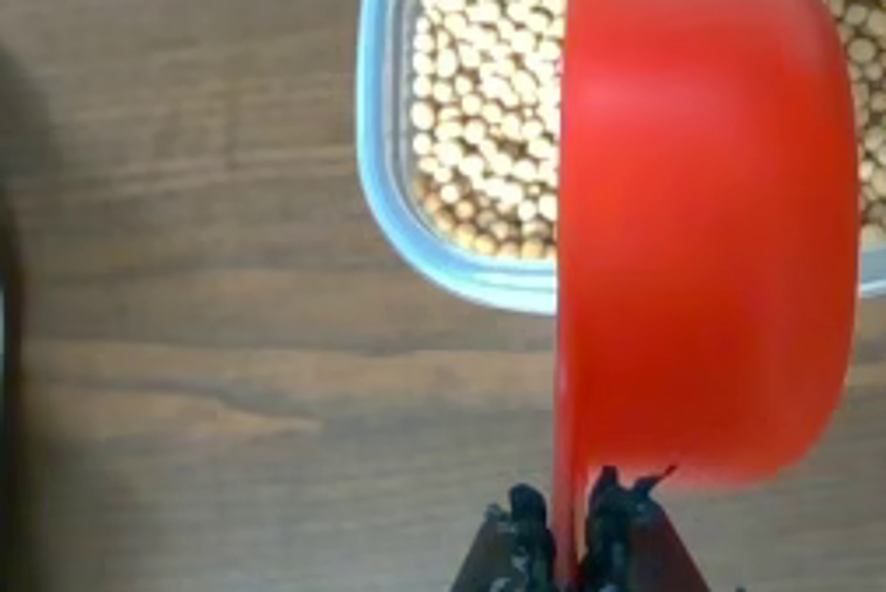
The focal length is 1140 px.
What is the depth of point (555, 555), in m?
0.085
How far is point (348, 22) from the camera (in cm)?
37.4
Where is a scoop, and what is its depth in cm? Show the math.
Position in the image: (705, 324)
Edges: (561, 250), (855, 253)
Apparent size = √((855 − 561)² + (253 − 250)²) = 294 px
Real size ≈ 2.7 cm
Distance = focal length × real size ÷ apparent size = 1140 × 2.7 ÷ 294 = 10.5 cm
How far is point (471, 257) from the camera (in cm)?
27.3
